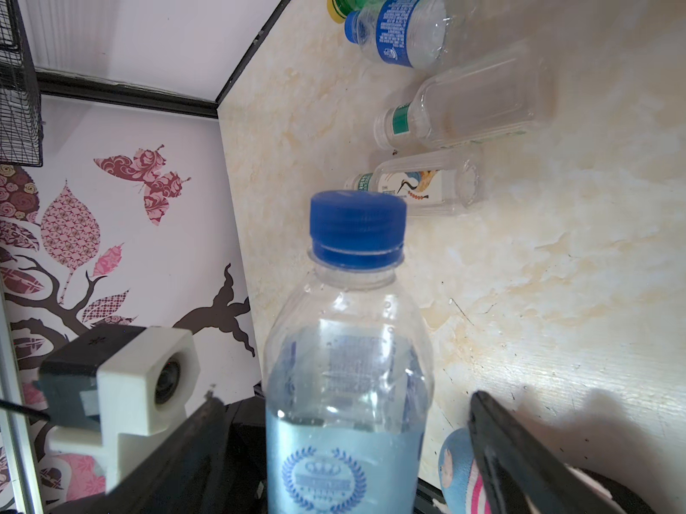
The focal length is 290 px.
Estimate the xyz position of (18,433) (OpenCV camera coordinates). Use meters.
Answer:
(-0.585, 0.299, 0.542)

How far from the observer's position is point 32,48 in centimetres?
52.0

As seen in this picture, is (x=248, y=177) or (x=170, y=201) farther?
(x=170, y=201)

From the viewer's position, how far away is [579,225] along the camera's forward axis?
0.231 metres

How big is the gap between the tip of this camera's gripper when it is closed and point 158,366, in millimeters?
81

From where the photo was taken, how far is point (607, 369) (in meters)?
0.234

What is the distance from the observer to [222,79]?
69.3cm

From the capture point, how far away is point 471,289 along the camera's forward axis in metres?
0.309

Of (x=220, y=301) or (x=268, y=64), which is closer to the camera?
(x=268, y=64)

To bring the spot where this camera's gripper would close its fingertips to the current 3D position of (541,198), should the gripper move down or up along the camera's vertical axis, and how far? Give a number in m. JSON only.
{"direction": "up", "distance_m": 0.095}

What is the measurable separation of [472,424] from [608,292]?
0.211 m

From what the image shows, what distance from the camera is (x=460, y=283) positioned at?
1.042 feet

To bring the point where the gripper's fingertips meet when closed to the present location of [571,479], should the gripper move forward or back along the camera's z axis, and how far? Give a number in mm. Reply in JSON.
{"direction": "back", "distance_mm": 36}

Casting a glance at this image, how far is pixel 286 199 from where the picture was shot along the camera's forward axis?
1.834ft

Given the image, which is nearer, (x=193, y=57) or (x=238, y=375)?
(x=193, y=57)

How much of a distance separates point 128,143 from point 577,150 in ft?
2.768

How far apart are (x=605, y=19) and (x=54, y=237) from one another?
872 millimetres

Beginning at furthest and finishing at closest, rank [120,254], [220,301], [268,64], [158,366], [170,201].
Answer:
1. [220,301]
2. [170,201]
3. [120,254]
4. [268,64]
5. [158,366]

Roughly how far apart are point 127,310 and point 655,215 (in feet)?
2.790

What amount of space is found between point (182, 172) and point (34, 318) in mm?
403

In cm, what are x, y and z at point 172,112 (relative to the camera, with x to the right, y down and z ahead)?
(-43.7, -34.7, 73.0)

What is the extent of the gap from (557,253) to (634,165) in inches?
3.06

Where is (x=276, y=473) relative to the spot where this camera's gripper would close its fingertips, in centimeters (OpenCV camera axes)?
(-2.3, 2.4, 0.7)

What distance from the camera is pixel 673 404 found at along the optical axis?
0.210 metres

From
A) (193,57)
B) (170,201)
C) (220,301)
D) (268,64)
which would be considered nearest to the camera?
(268,64)

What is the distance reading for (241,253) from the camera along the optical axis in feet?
2.476

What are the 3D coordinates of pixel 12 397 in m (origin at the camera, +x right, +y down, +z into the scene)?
(-0.574, 0.229, 0.519)
